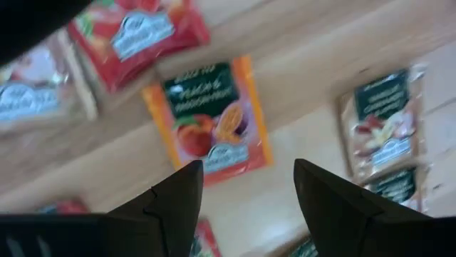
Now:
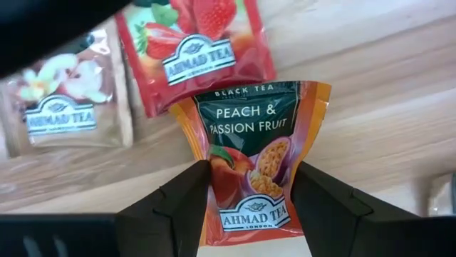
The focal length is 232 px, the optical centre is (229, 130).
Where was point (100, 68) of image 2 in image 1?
[50, 51]
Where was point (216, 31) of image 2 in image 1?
[153, 5]
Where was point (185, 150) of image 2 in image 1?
[146, 112]
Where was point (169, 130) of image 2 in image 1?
[128, 96]
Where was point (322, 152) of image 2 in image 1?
[257, 93]
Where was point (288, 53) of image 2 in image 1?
[215, 14]
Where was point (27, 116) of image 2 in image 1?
out of view
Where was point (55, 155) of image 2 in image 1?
[26, 139]
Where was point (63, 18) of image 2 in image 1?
out of view
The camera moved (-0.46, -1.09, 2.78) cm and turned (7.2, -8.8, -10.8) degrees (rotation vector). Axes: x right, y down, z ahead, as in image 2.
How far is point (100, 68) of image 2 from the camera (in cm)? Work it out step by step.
Match in image 1: (50, 51)
Lens distortion: small
Corrected for the turn = (50, 51) rotated by (-7.2, 8.8, 10.8) degrees = (119, 63)
Disparity in x = 119 - 100 = 19 px
Pixels from centre = 119 - 229 = -110 px
Depth = (focal length * move right - pixels from centre * move ahead) / disparity = (232 * (-0.46) - (-110) * 2.78) / 19 = (-106.72 - (-305.8)) / 19 = 199.08 / 19 = 10.5 cm
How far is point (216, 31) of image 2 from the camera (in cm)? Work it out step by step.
Match in image 1: (153, 5)
Lens distortion: small
Corrected for the turn = (153, 5) rotated by (-7.2, 8.8, 10.8) degrees = (214, 36)
Disparity in y = 36 - 31 = 5 px, too small to triangulate
Estimated depth ≈ 10.7 cm
